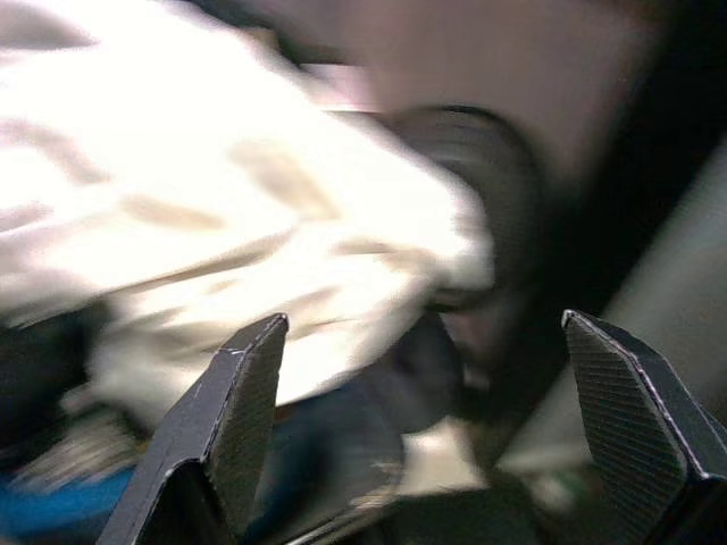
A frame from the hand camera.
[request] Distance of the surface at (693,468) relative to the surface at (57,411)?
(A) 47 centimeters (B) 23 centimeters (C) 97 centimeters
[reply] B
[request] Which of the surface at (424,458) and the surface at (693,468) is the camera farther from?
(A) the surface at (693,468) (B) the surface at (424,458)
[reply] B
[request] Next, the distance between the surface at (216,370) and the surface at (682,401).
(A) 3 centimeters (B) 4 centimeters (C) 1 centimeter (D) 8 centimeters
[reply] D
